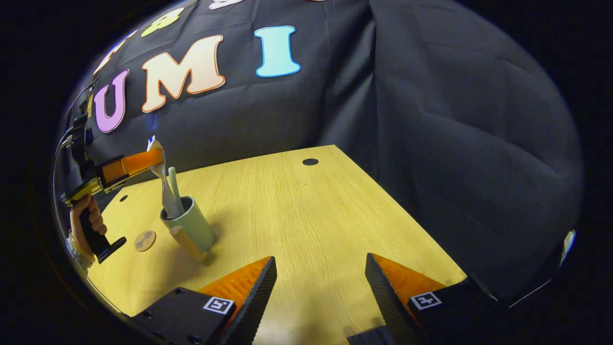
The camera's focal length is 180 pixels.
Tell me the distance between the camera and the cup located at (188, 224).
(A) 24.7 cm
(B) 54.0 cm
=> A
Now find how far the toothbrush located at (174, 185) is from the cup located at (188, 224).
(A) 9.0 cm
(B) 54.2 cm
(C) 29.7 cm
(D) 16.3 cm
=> A
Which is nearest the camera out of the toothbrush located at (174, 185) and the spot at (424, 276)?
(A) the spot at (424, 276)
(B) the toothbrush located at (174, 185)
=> A
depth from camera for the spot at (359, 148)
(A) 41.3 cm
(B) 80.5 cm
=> B
